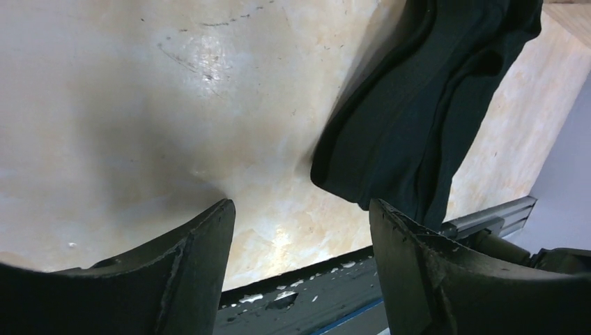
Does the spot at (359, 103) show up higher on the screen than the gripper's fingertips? yes
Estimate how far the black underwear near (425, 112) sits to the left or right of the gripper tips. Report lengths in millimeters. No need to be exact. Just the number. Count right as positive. 92
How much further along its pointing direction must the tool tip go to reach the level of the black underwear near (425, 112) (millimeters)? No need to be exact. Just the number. 92
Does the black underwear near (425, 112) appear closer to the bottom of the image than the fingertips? no
